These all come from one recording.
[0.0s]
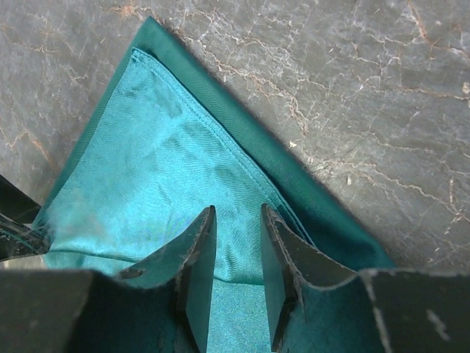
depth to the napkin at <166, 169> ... 21.6 centimetres
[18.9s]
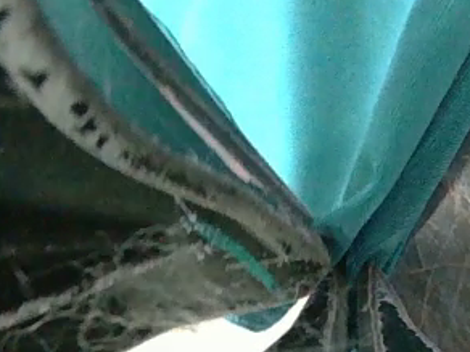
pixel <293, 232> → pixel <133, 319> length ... 2.8 centimetres
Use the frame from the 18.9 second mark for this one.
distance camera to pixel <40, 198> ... 8.5 centimetres
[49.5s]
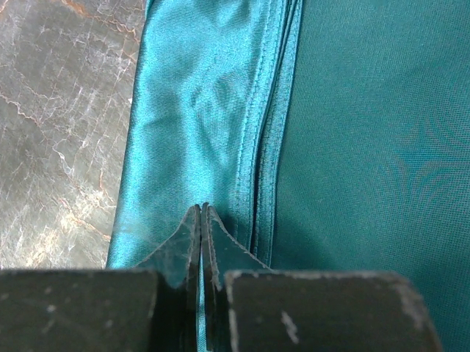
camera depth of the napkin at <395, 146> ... 12.5 centimetres
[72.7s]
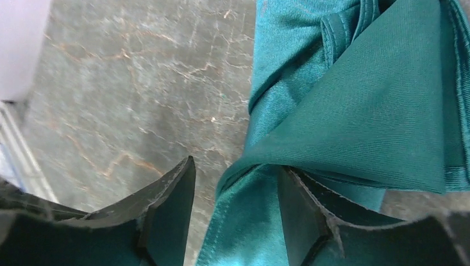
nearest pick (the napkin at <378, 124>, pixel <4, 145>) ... the napkin at <378, 124>
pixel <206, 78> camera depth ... 19.9 centimetres
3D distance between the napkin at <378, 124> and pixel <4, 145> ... 56.0 centimetres
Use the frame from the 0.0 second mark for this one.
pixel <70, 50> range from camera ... 31.4 centimetres
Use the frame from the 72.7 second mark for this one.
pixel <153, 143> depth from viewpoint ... 23.7 centimetres
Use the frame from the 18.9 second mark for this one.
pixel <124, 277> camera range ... 10.2 centimetres
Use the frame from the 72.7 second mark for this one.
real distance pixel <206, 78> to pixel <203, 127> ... 3.6 centimetres
